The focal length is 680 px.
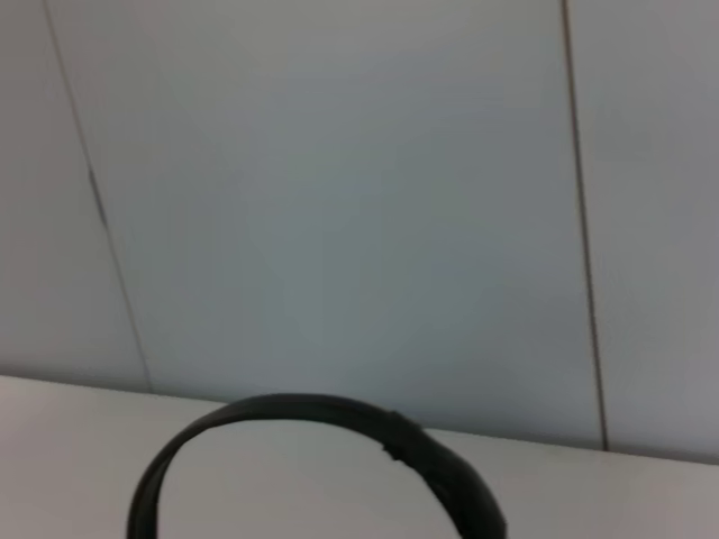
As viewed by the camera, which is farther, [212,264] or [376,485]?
[212,264]

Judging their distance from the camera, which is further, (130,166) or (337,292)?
(130,166)

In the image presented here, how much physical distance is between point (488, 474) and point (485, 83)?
9.27 inches

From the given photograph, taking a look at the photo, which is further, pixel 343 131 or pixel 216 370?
pixel 216 370

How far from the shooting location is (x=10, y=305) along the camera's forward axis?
2.300 feet

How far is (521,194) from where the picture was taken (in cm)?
40.7

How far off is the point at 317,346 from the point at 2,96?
14.13 inches

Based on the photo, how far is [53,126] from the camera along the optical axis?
58.2cm

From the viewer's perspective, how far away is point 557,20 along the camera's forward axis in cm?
36.7

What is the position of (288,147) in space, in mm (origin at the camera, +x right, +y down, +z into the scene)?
(-55, -87, 477)

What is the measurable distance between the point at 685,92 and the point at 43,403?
58.3cm

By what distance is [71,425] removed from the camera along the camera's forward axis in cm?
57.9

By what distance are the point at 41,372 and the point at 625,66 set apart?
628 millimetres

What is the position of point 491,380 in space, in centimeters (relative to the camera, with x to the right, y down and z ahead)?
(8.4, 7.4, 46.1)

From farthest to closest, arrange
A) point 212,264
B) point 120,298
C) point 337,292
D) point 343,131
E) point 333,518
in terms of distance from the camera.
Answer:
point 120,298 → point 212,264 → point 337,292 → point 343,131 → point 333,518

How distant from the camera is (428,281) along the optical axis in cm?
45.8

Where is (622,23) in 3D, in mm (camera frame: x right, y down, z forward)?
(131, -127, 353)

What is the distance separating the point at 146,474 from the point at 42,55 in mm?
349

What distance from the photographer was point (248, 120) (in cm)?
48.5

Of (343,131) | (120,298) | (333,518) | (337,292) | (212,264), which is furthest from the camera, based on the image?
(120,298)

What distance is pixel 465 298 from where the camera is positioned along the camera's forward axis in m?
0.449

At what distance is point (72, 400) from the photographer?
63.4 cm

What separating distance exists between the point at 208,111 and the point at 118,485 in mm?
270
